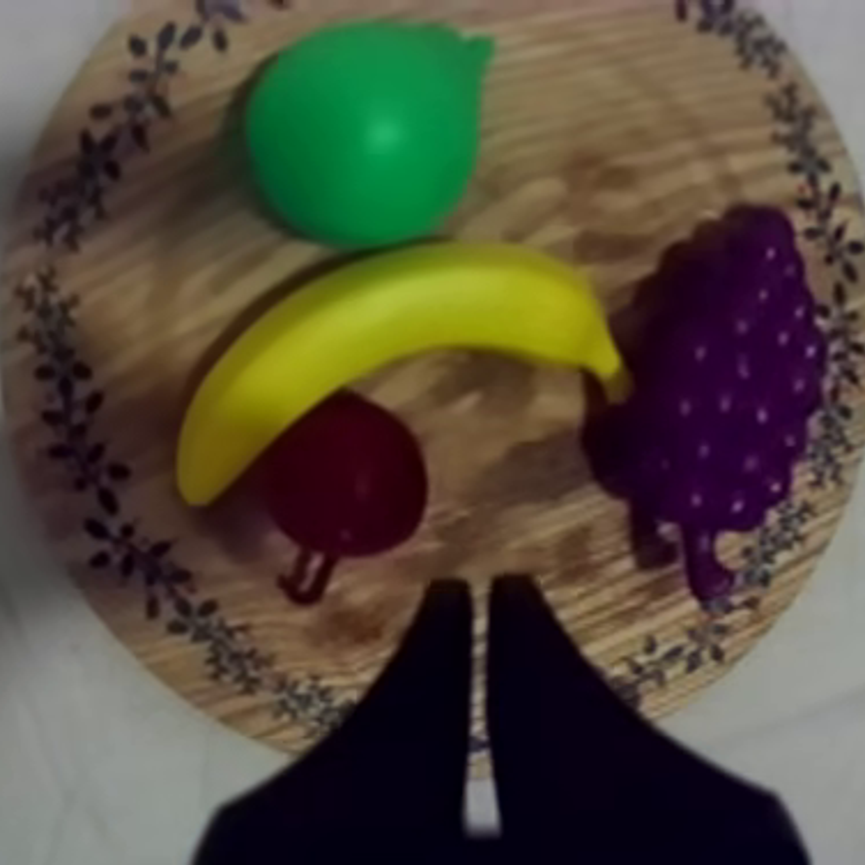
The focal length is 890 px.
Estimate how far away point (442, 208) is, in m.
0.256
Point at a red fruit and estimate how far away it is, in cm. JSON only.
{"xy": [346, 472], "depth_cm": 26.3}
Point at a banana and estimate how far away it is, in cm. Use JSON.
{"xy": [383, 346], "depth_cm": 26.3}
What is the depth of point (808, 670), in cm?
36.1
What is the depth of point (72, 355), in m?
0.271
